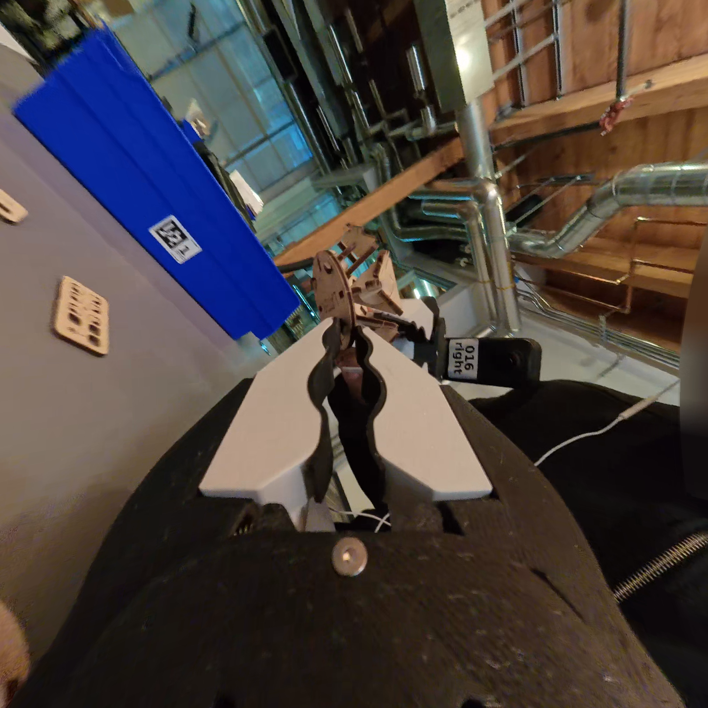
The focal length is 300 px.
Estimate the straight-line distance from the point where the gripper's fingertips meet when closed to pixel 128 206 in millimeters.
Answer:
291

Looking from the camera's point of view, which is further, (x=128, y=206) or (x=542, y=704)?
(x=128, y=206)

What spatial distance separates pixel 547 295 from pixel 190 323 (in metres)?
3.98

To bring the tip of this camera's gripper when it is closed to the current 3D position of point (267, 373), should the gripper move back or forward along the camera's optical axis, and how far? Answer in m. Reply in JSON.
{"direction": "back", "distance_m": 0.054}

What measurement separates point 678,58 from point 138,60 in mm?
6540

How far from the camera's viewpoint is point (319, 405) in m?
0.09

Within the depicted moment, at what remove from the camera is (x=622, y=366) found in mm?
2612

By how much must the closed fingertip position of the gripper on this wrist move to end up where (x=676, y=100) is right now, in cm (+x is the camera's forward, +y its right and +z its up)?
(145.9, 174.7, 136.1)

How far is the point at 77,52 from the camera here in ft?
0.75

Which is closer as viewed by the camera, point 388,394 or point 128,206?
point 388,394

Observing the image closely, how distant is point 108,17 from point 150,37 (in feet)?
8.29

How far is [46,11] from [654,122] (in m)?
5.26

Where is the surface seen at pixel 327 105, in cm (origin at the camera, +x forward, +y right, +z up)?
(439.0, -39.0, 367.5)

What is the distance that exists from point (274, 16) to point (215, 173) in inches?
218.91

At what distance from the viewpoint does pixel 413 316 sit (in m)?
0.19

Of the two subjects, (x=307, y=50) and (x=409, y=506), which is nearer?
(x=409, y=506)

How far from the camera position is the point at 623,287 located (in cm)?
268.2

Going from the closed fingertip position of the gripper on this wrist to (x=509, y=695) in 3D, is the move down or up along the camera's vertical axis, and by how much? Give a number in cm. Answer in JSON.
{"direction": "down", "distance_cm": 5.7}

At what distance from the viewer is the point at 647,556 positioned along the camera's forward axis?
203 mm

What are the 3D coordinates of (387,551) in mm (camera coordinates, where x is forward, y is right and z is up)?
(51, 6, -34)

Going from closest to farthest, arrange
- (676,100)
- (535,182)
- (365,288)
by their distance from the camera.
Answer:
(365,288)
(676,100)
(535,182)

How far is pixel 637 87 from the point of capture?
1748mm

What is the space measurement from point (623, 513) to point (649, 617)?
6.5 cm

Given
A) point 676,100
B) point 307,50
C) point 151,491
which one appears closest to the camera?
point 151,491

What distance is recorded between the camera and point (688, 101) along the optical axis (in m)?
1.58

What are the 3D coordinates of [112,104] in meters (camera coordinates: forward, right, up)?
(0.248, -0.201, 0.208)

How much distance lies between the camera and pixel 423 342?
0.25 m
